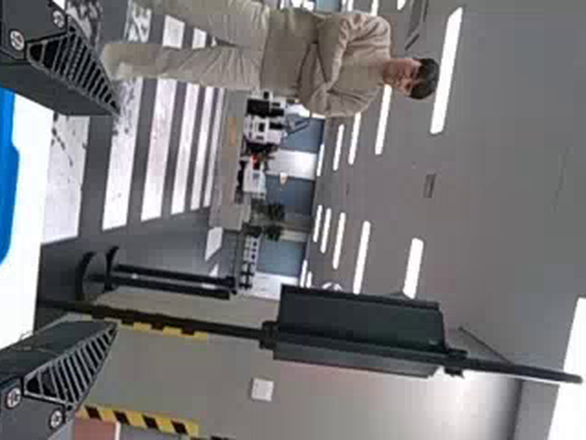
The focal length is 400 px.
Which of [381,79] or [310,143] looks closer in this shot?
[381,79]

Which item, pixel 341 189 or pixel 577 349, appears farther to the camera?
pixel 341 189

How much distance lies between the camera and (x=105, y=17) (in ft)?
6.88

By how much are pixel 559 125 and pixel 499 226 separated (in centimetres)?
77.3

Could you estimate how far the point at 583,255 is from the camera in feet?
6.98

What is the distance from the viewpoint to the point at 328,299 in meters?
1.72

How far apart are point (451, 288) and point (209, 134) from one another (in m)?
3.49

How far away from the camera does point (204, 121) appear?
4.83 metres

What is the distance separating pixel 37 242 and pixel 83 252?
5.849ft

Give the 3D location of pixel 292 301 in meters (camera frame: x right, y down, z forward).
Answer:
(-0.008, 0.347, 1.695)

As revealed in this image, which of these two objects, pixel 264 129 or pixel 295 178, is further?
pixel 295 178

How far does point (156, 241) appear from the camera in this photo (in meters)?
3.43

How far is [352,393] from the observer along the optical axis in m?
2.33

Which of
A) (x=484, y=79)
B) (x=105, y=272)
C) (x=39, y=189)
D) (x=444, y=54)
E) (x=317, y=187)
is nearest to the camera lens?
(x=39, y=189)

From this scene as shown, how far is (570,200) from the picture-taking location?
7.431 ft

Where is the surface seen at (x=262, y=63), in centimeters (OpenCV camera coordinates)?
(-16.9, -86.1, 215.8)

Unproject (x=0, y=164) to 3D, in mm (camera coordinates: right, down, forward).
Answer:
(-273, -52, 345)

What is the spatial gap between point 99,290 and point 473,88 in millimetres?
3371

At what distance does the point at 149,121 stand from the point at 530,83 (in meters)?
2.69

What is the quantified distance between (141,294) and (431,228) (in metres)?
2.82

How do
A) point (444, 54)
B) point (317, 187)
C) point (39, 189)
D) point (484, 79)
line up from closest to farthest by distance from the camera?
1. point (39, 189)
2. point (484, 79)
3. point (444, 54)
4. point (317, 187)

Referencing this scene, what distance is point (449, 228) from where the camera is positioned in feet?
12.00

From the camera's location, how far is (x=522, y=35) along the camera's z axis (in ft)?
9.61
